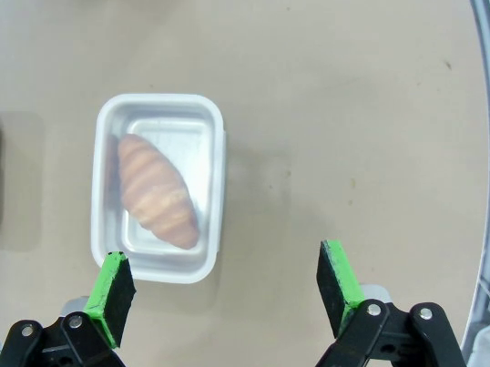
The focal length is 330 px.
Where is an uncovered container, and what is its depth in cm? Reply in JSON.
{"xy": [180, 123], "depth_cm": 38.5}
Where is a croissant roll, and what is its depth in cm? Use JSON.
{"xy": [155, 191], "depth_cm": 34.7}
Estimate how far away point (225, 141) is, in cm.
38.3
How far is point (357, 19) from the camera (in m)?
0.376
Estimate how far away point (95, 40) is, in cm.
39.1
